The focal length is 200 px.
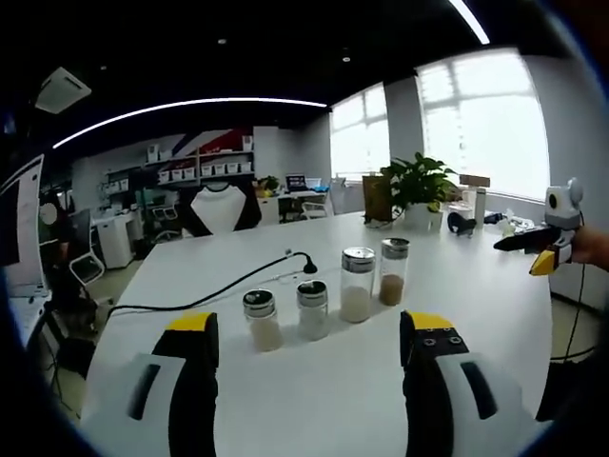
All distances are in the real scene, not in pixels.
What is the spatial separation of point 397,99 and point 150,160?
527.4 cm

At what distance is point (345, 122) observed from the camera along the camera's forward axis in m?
3.592

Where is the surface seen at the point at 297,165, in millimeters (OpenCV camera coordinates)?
(-358, -1675, 5289)

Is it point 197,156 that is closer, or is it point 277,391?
point 277,391

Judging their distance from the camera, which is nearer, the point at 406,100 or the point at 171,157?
the point at 406,100

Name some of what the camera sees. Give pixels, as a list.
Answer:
- black cable (223,289)
- white table (495,286)

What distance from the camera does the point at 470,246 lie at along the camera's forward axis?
23.31 inches

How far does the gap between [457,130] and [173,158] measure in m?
5.543

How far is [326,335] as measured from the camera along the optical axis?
0.285 metres

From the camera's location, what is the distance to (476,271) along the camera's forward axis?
0.409 metres

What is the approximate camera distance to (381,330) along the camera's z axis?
28.4 cm

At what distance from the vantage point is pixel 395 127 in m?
2.532

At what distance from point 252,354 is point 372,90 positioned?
3753 millimetres

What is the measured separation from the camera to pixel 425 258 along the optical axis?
1.781 ft

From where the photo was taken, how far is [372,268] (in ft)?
0.970

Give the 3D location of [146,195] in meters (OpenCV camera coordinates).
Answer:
(-2.918, -0.546, 2.626)

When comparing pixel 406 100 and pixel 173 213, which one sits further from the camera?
pixel 173 213

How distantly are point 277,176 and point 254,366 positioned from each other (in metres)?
5.108
